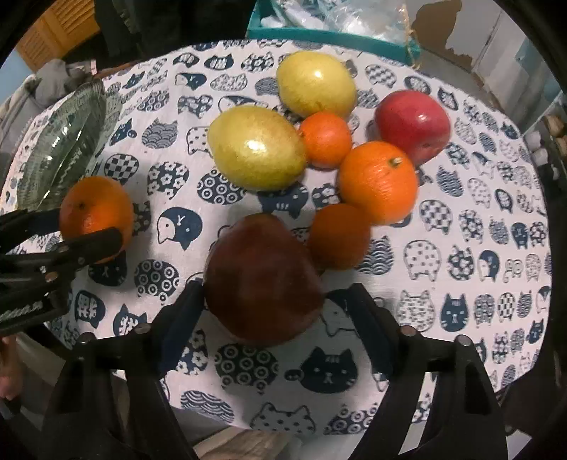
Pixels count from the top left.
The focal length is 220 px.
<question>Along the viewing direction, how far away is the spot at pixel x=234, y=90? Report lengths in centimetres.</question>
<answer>20.3 centimeters.</answer>
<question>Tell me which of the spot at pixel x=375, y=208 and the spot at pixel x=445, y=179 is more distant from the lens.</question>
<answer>The spot at pixel x=445, y=179.</answer>
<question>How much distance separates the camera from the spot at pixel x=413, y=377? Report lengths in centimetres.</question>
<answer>4.8 centimeters.</answer>
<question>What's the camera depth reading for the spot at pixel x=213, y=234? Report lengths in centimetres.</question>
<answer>16.6 centimeters.</answer>
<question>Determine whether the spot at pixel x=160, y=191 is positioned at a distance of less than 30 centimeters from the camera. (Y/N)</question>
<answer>Y.</answer>
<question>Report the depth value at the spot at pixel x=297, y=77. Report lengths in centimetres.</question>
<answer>15.0 centimeters.</answer>
